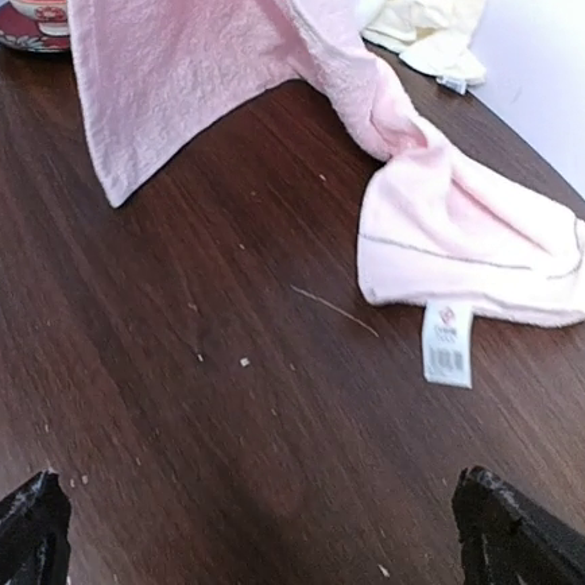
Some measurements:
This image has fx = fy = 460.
distance from fingertips to the pink towel at (499, 241), in cm? No need to be exact. Format: JSON
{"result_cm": 28}

depth from camera for the small label at (445, 321)
In cm, please. No need to be exact. Format: JSON
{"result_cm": 26}

From the wrist camera, does the small label at (445, 321) show up left or right of the gripper? Format: JSON
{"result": "right"}

